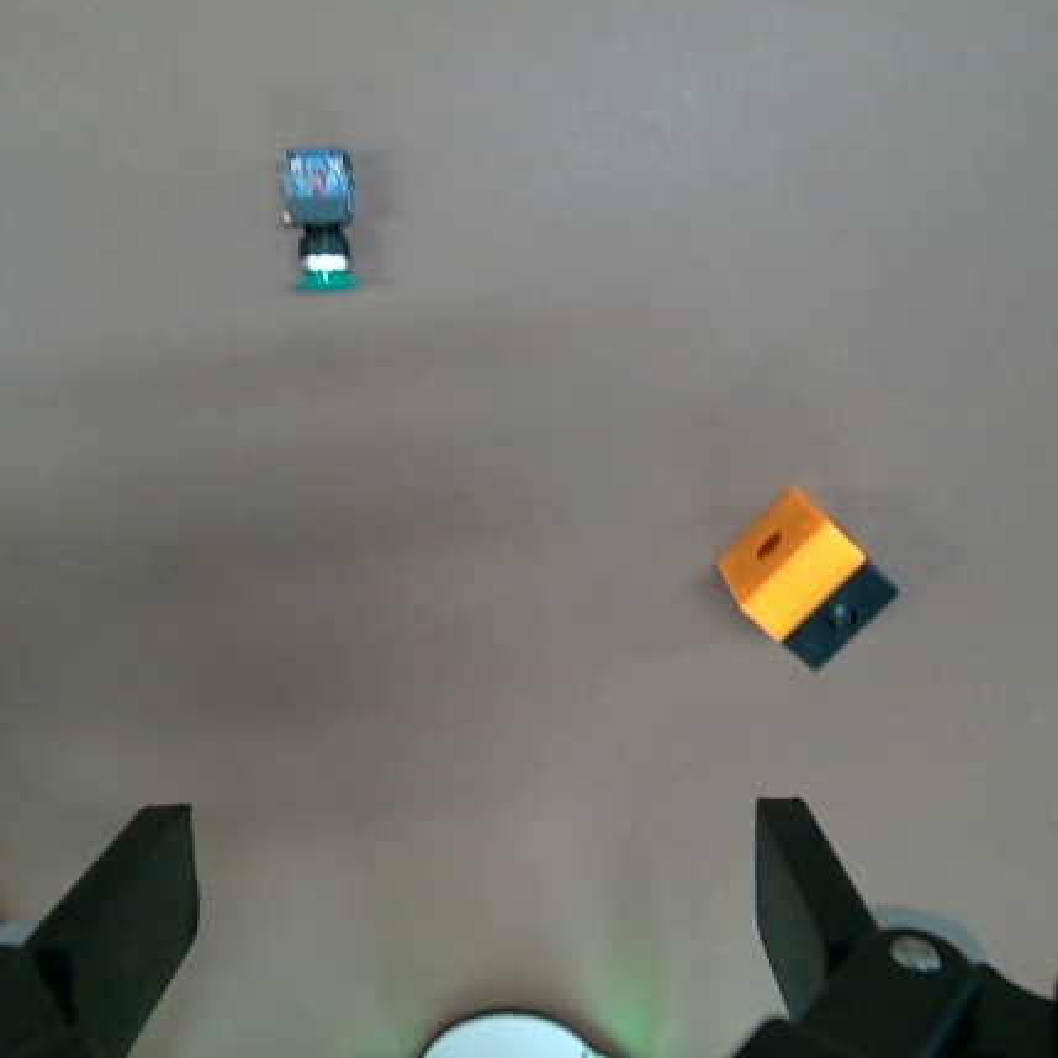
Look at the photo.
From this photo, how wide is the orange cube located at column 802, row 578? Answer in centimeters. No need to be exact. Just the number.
9
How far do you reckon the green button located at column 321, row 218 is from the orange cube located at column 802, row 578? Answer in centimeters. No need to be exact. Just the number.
34
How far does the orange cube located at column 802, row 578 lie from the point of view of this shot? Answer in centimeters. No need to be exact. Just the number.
55
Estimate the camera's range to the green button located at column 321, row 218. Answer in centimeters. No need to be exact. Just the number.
54
